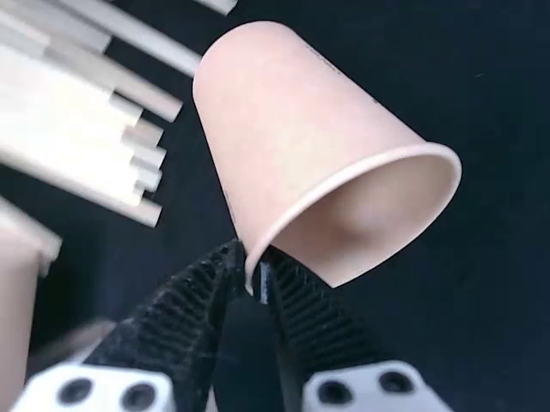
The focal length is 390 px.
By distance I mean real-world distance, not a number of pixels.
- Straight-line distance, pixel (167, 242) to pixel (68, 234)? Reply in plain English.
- Pixel (68, 234) lies at a distance from pixel (167, 242) of about 53 millimeters.
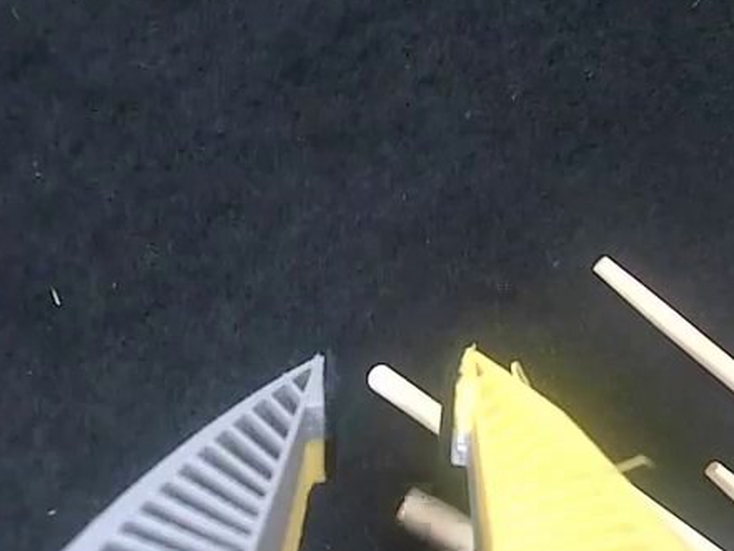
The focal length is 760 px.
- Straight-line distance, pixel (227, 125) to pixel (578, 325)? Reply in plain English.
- Pixel (578, 325) lies at a distance from pixel (227, 125) of about 96 millimeters.
